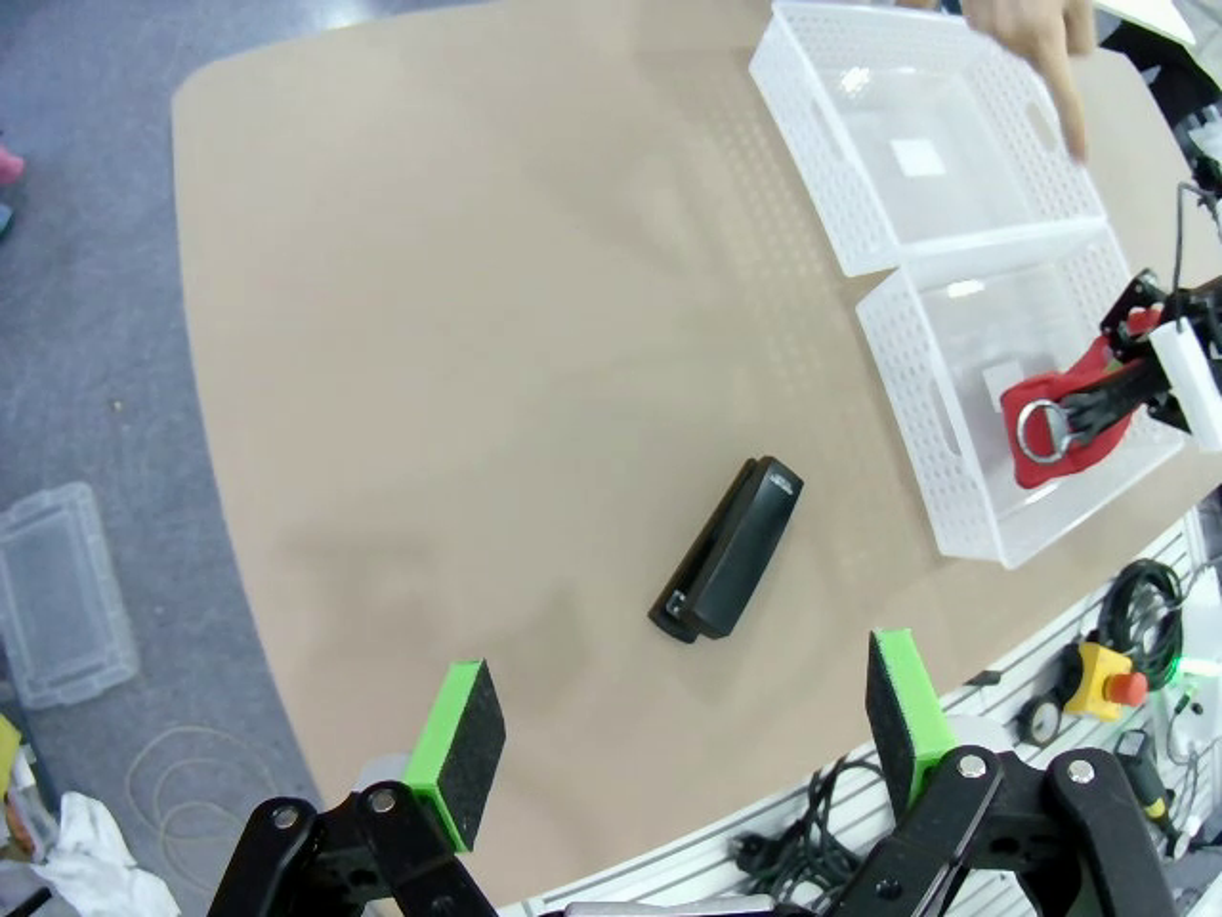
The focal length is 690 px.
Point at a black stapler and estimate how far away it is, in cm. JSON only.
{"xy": [711, 587], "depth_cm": 36.9}
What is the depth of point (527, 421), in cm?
40.5
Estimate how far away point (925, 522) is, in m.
0.466
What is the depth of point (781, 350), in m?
0.455
